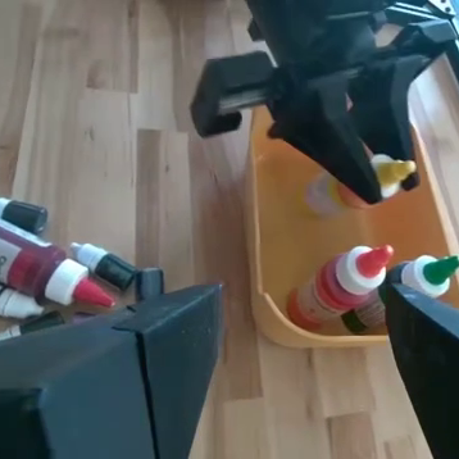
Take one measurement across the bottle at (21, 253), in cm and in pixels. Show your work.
True size ≈ 3.3 cm
Opposite edges: (7, 284), (31, 235)
Size in the image = √((31 − 7)² + (284 − 235)²) = 55 px
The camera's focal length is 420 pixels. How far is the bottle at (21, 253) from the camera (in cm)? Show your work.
Distance = focal length × true size ÷ size in the image = 420 × 3.3 ÷ 55 = 25.2 cm
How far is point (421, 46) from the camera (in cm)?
27.3
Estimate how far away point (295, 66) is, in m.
0.23
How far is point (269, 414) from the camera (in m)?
0.29
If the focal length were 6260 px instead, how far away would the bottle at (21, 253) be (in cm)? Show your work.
Distance = focal length × true size ÷ size in the image = 6260 × 3.3 ÷ 55 = 375.6 cm
